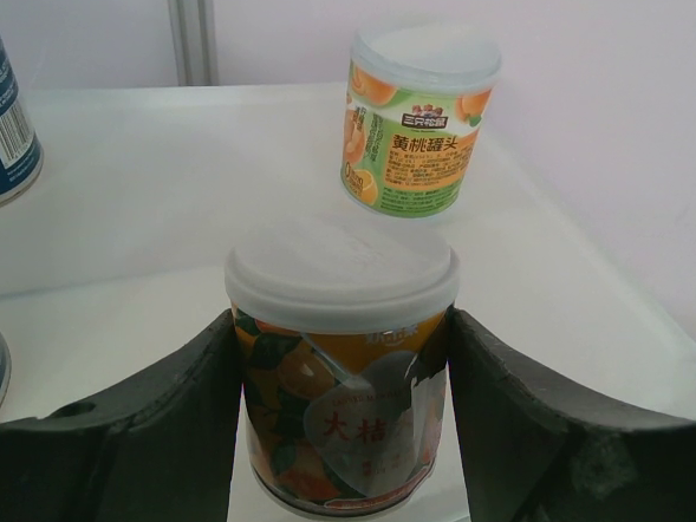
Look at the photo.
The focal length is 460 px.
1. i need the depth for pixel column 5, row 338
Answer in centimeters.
That's 18.6cm.
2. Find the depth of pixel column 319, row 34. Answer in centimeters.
Depth: 43.2cm.
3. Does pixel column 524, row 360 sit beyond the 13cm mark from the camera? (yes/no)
no
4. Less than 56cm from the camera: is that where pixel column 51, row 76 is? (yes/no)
yes
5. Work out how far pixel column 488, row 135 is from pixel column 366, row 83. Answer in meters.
approx 0.147m
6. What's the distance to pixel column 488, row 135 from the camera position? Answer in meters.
Maybe 0.333m.
